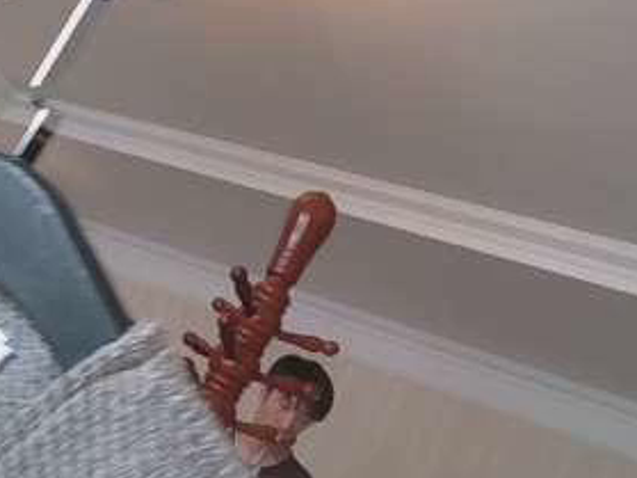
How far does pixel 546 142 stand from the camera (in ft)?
8.876

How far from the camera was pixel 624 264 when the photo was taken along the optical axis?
296.5cm

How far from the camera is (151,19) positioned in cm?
318.6

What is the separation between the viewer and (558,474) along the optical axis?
3.648 metres

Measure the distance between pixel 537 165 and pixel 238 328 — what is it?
1.568 metres

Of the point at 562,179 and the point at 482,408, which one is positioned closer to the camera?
the point at 562,179

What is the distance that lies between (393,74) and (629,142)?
72.2cm

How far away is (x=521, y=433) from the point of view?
378.9 centimetres

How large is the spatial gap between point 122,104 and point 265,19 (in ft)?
4.074

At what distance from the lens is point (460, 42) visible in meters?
2.518

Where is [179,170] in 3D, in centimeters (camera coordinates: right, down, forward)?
(-59.7, -28.6, 386.9)

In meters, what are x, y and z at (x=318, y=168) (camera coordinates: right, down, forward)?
(-0.002, -0.268, 3.525)

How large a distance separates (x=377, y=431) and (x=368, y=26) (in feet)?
6.487

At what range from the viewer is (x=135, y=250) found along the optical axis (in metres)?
4.979

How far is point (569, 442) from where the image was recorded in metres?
3.713

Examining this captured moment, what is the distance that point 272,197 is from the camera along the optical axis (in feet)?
11.916

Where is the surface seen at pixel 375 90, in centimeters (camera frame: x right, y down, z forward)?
(18.0, -46.5, 290.6)

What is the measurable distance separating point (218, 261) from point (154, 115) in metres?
1.063

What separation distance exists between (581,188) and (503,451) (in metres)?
1.419

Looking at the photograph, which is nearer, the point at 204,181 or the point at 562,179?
the point at 562,179
